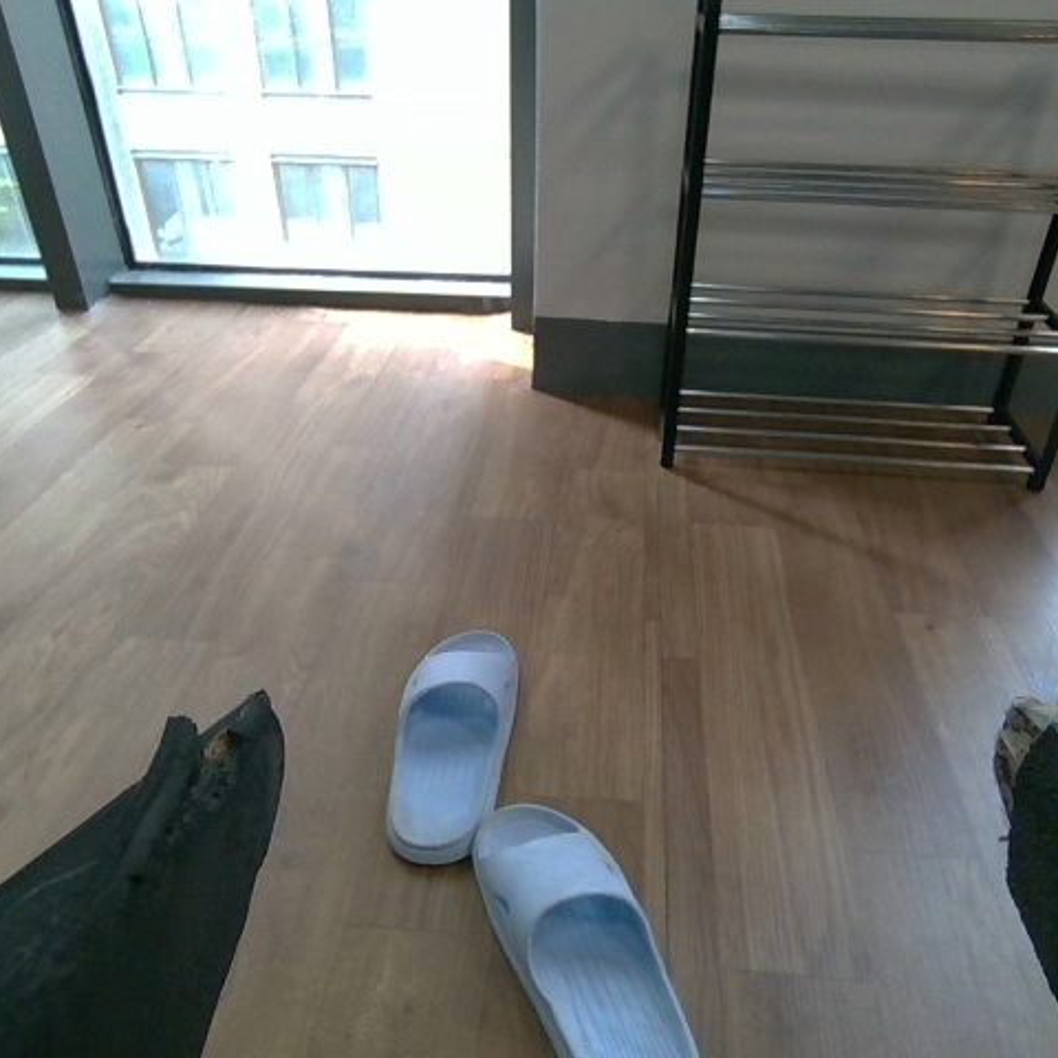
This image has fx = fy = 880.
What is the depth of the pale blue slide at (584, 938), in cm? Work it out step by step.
Physical span ≈ 8.8 cm
Opposite edges: (515, 973), (642, 910)
Span in the image = √((642 - 515)² + (973 - 910)²) = 142 px
Distance = focal length · physical span / span in the image = 880 · 8.8 / 142 = 54.5 cm
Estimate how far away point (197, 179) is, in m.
1.779
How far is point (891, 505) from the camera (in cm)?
107.8
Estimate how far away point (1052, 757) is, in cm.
9.0
